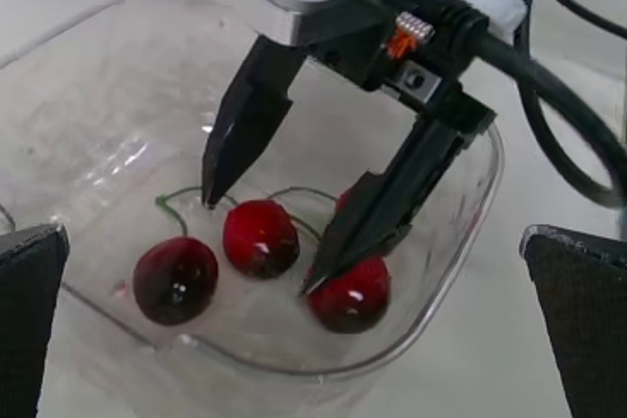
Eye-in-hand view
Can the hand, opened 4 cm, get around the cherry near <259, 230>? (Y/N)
Y

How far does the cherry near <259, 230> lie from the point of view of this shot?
24.9 cm

